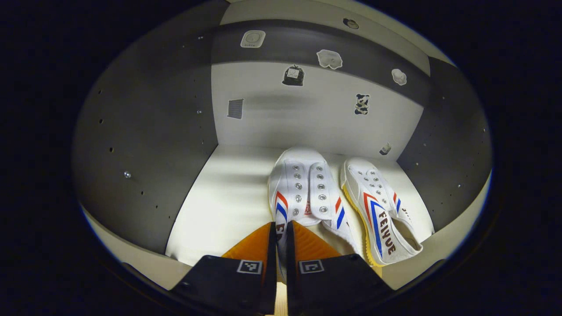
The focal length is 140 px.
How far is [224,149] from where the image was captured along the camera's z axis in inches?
11.38

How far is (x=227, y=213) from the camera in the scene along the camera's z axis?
175mm

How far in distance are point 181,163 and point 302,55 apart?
0.272 m

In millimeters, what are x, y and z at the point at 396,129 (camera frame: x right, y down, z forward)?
(295, -86, 260)

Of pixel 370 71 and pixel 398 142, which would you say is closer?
pixel 370 71

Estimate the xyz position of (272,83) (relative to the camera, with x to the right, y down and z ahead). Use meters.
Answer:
(-0.014, -0.148, 0.209)

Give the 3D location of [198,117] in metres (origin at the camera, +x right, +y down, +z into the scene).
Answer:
(-0.139, -0.081, 0.199)

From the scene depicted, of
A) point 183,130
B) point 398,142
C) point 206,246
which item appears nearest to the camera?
point 206,246

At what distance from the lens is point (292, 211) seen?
0.466 ft

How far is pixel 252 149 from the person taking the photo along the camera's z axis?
0.303 m

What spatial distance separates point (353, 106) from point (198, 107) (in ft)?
0.932

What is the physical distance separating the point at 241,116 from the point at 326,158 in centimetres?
20.6

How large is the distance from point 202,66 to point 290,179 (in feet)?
0.804

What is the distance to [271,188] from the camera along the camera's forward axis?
168 mm

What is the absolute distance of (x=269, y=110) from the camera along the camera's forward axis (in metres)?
0.247

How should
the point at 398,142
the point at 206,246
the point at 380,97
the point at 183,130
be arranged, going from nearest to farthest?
the point at 206,246 → the point at 183,130 → the point at 380,97 → the point at 398,142

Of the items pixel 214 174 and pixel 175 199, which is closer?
pixel 175 199

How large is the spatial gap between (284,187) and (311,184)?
3.5 cm

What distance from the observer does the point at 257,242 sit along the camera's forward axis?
9.3 centimetres

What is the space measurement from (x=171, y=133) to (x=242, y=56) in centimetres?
17.9

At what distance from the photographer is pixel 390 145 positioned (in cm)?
29.4

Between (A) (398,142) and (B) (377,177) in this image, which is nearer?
(B) (377,177)

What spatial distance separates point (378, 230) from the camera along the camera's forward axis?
4.61 inches
